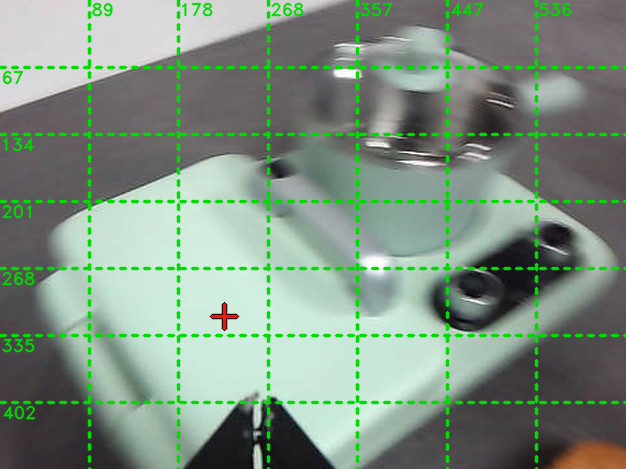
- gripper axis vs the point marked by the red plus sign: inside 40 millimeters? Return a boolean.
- false
